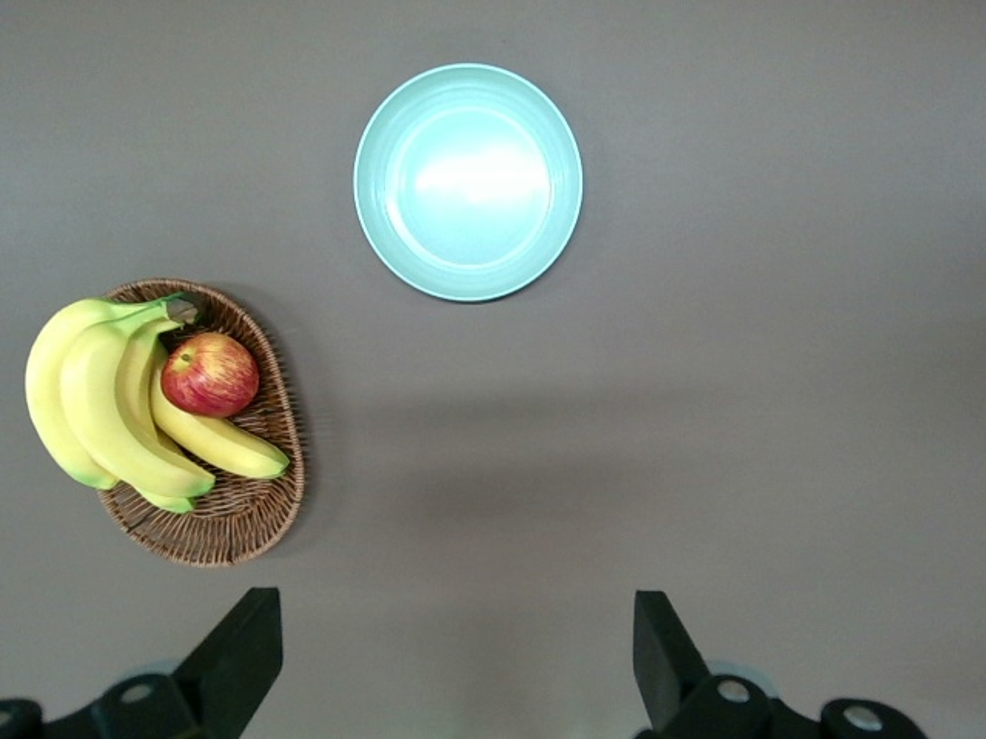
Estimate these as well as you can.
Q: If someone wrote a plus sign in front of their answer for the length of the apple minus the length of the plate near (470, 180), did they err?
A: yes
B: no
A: A: yes
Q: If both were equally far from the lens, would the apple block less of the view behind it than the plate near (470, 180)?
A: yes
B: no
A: A: yes
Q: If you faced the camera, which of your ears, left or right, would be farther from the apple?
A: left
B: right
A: A: left
